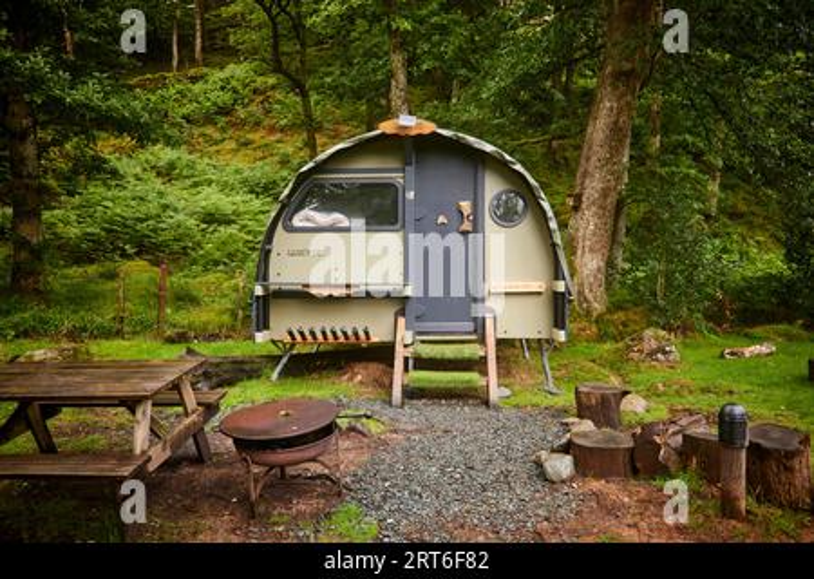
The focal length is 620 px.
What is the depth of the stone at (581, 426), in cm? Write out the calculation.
Opposite edges: (568, 428), (596, 426)
True span ≈ 27.1 cm
Apparent span = √((596 − 568)² + (428 − 426)²) = 28 px
Distance = focal length × true span ÷ apparent span = 620 × 27.1 ÷ 28 = 600.1 cm
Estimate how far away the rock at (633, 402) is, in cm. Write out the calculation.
Opposite edges: (620, 404), (648, 404)
True span ≈ 32.5 cm
Apparent span = 648 − 620 = 28 px
Distance = focal length × true span ÷ apparent span = 620 × 32.5 ÷ 28 = 719.6 cm
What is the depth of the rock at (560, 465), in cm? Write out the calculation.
Opposite edges: (541, 467), (574, 467)
True span ≈ 27.8 cm
Apparent span = 574 − 541 = 33 px
Distance = focal length × true span ÷ apparent span = 620 × 27.8 ÷ 33 = 522.3 cm
